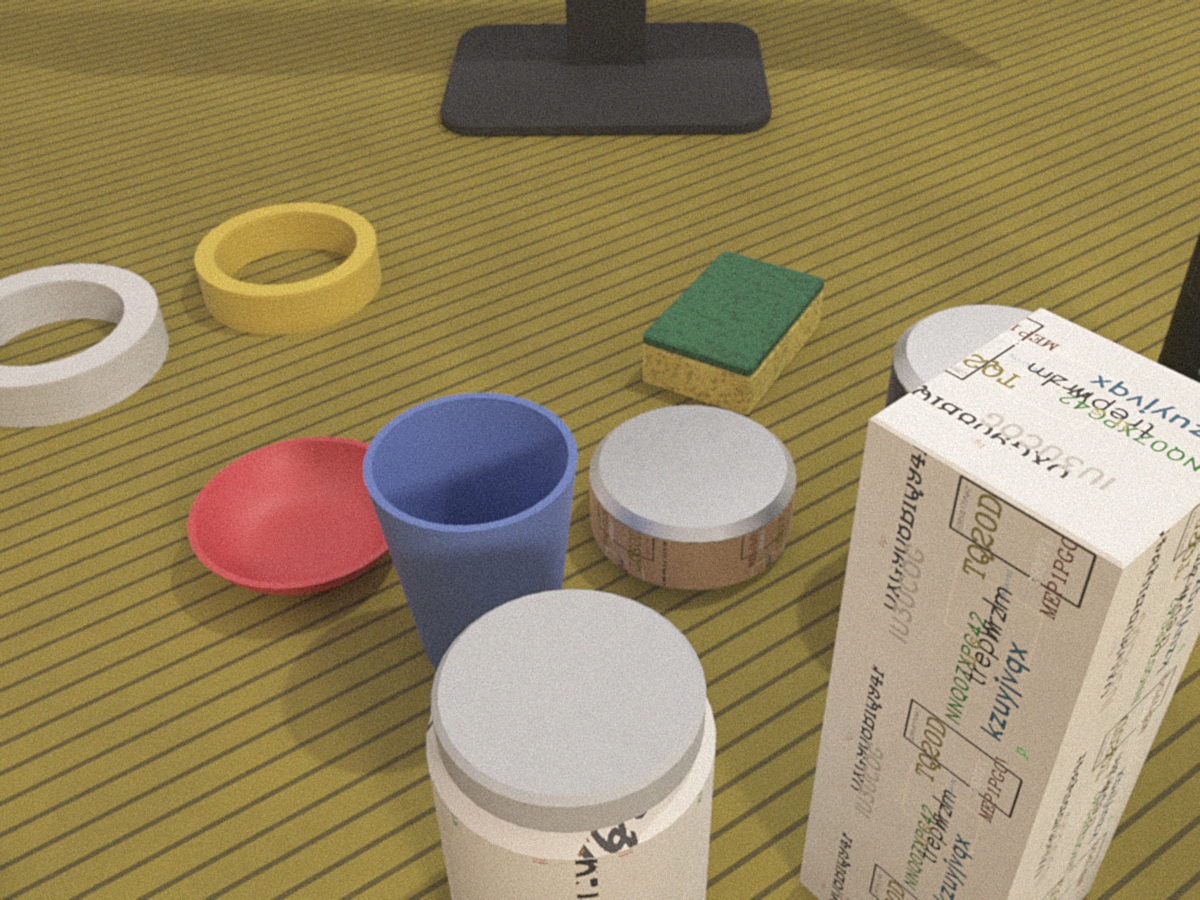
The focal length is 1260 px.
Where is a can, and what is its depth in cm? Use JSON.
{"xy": [691, 497], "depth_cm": 50.2}
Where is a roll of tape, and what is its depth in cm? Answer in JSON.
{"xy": [292, 299], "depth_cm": 64.4}
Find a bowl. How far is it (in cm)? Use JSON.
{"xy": [289, 518], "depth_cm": 54.3}
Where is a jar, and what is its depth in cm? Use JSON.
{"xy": [572, 753], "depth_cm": 31.8}
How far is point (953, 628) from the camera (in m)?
0.296
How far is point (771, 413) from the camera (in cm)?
59.8
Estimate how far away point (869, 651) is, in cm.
32.5
